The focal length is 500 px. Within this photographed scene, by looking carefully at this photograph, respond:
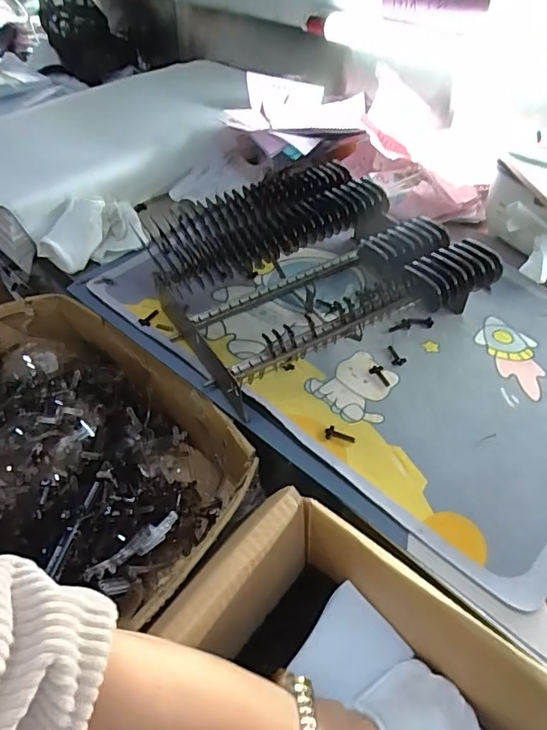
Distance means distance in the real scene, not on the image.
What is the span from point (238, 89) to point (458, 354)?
26.07 inches

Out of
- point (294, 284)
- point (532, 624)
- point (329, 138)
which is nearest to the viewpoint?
point (532, 624)

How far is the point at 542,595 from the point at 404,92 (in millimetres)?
716

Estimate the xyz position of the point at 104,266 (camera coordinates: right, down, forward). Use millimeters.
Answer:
(-230, -133, 679)

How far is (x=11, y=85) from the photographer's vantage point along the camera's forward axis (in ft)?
3.65

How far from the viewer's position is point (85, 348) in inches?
27.21

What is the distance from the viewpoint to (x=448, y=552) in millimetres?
405

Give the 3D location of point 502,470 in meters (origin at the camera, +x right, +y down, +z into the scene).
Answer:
(0.207, 0.095, 0.451)

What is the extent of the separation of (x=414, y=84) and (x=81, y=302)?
2.232 feet

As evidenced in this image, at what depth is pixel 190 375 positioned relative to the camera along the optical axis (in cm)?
54.4

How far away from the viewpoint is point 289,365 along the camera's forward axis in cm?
54.3

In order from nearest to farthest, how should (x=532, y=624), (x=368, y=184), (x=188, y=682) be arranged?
(x=188, y=682) < (x=532, y=624) < (x=368, y=184)

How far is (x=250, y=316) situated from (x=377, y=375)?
0.560 ft

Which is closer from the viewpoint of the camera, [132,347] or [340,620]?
[340,620]

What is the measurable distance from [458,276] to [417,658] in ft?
1.14

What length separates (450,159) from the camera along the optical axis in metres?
0.92

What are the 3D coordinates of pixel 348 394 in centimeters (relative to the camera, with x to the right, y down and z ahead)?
(7.8, 3.0, 51.8)

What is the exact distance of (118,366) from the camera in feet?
2.15

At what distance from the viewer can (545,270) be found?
2.025 feet

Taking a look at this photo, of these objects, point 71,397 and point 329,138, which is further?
point 329,138

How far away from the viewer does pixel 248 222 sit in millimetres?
573

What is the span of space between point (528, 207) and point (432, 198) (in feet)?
0.42
